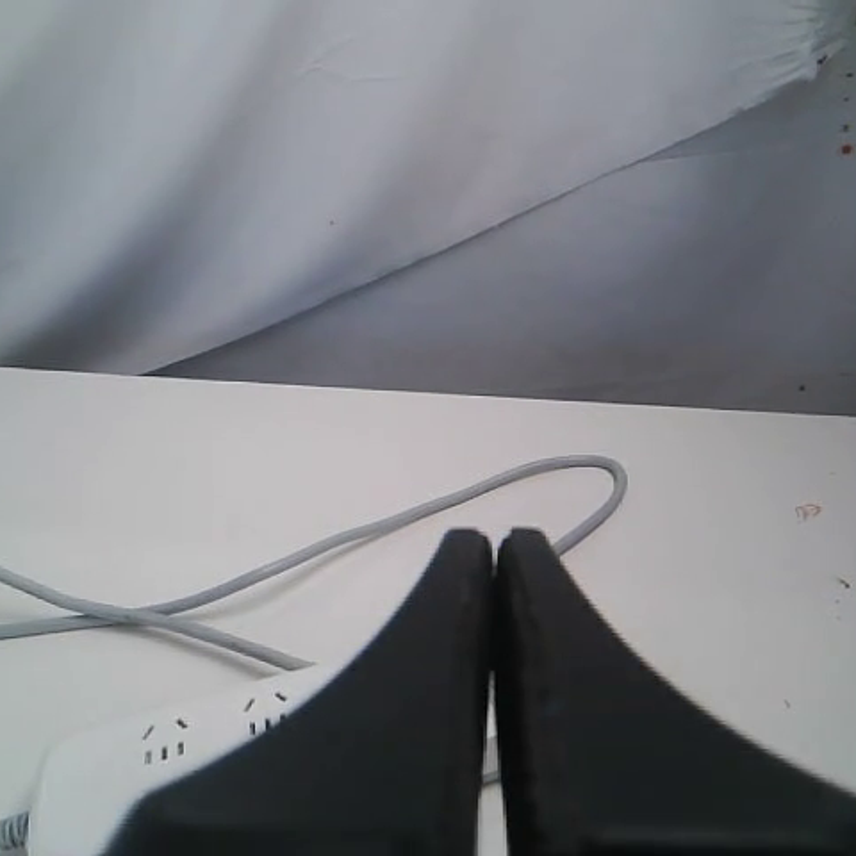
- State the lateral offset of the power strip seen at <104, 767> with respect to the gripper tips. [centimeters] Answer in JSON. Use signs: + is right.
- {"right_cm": -15.1}
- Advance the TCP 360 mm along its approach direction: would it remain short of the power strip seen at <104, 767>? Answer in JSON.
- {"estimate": false}
